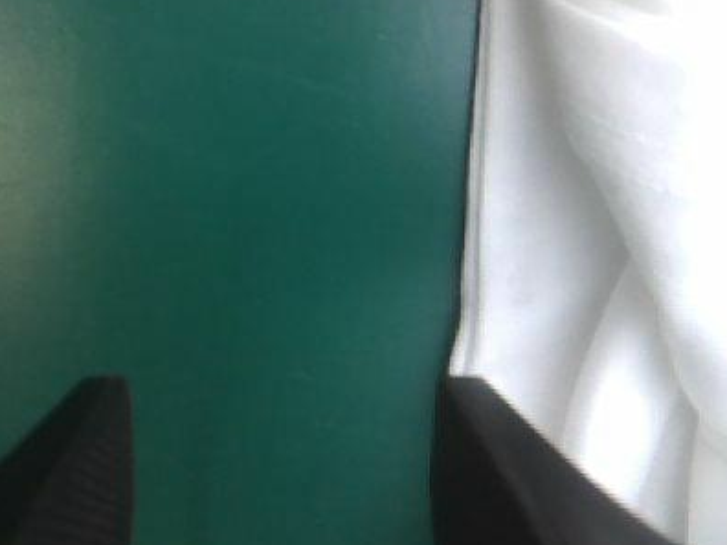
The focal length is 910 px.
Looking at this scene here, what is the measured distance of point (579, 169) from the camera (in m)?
0.173

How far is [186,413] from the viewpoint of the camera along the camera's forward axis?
18.8 centimetres

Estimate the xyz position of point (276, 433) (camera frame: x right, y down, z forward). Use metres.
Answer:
(-0.018, 0.033, 0.190)

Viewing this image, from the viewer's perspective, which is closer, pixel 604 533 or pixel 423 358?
pixel 604 533

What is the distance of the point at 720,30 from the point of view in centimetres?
16.3

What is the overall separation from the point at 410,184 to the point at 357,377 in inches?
1.63

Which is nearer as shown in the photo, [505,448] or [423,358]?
[505,448]

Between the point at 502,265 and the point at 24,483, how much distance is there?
111mm

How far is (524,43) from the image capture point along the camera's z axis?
165 mm

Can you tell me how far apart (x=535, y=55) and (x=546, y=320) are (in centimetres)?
5.1

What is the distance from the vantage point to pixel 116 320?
181 mm

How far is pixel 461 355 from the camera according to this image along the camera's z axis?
18.4 cm

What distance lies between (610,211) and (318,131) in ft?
0.186

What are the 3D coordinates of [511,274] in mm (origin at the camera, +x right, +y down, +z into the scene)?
(28, 0, 179)

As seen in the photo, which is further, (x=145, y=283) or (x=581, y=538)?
(x=145, y=283)

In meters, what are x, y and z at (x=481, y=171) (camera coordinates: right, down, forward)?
(0.022, -0.019, 0.173)

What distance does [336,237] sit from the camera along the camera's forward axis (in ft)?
0.578

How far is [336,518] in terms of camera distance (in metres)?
0.197

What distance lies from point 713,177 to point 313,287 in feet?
0.248

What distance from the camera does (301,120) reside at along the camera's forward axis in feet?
0.554
